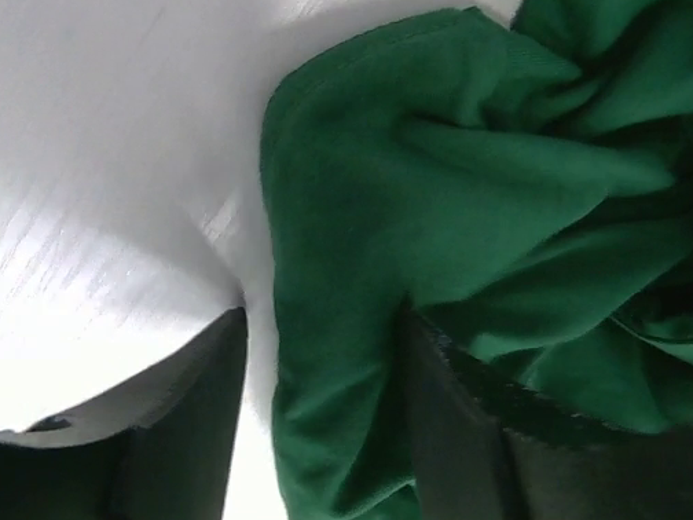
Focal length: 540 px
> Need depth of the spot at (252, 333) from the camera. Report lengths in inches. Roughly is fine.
approximately 6in
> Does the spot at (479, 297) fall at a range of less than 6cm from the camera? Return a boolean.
false
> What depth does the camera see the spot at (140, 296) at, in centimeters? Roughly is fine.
approximately 14cm
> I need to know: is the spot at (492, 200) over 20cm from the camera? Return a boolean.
false
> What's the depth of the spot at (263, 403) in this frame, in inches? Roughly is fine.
approximately 7in
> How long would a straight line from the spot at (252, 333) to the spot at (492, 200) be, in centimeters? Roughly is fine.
approximately 8cm
